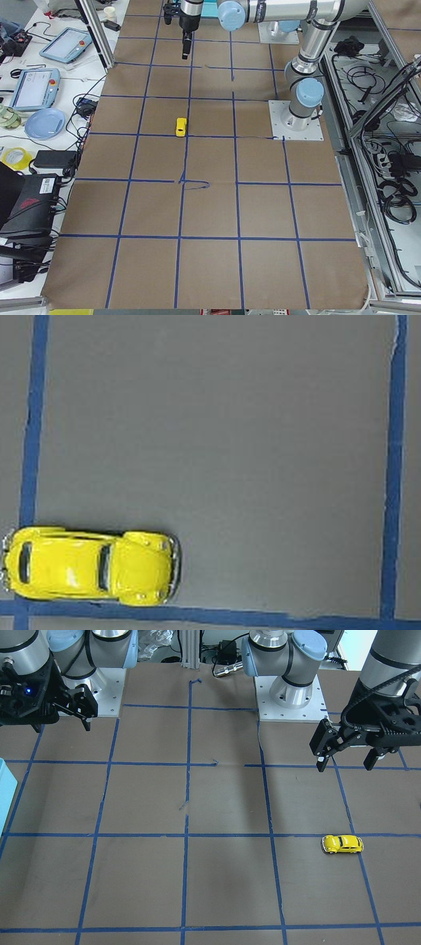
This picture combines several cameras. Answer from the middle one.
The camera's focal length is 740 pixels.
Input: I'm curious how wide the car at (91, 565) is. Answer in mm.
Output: The width of the car at (91, 565) is 42 mm.
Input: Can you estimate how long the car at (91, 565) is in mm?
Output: Tip to tip, the car at (91, 565) measures about 110 mm.
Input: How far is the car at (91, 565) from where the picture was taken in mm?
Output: The range from the camera to the car at (91, 565) is 453 mm.
